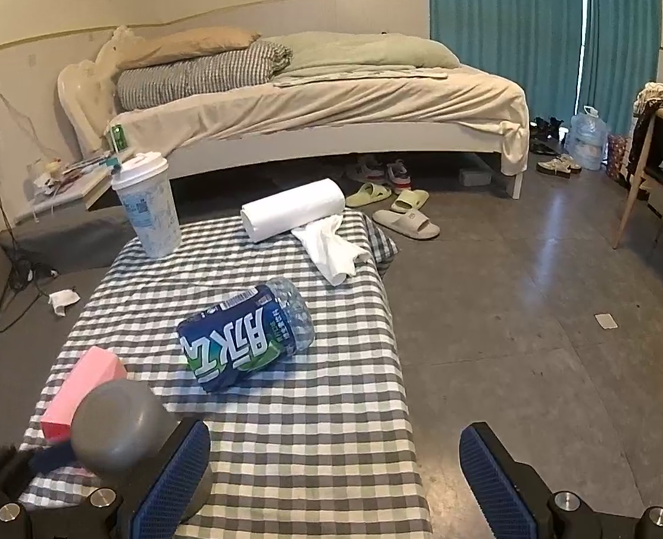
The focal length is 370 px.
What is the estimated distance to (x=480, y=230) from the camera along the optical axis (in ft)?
4.842

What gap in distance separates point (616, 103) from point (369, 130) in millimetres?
2660

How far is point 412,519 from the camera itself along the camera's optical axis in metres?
0.204

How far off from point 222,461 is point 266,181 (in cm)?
180.4

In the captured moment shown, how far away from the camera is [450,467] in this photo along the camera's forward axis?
2.275 feet

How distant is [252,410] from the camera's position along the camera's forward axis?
0.952 ft

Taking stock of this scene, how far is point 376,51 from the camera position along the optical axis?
1.811 m

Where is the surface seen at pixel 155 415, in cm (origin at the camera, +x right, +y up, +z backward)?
(-10.6, -8.3, -18.7)

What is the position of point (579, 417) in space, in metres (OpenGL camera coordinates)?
(0.655, -0.362, -0.741)

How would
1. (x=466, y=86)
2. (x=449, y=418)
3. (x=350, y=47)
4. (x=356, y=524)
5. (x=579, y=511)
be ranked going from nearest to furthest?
1. (x=579, y=511)
2. (x=356, y=524)
3. (x=449, y=418)
4. (x=466, y=86)
5. (x=350, y=47)

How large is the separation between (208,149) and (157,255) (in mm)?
1190

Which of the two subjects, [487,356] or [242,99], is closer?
[487,356]

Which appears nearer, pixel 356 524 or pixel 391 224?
pixel 356 524

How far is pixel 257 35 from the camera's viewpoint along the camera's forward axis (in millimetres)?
1664

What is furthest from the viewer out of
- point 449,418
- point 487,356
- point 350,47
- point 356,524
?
point 350,47

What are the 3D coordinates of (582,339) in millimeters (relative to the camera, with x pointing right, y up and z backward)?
(793, -193, -948)

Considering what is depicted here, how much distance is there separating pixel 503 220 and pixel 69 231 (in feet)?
5.519

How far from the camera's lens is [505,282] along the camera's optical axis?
3.912 ft

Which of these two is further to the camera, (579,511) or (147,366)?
(147,366)

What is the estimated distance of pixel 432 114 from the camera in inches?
57.90

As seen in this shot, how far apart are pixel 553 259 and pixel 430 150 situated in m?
0.716

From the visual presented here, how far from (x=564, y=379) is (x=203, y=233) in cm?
96.6

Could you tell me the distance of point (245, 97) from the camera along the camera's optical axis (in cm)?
144.5
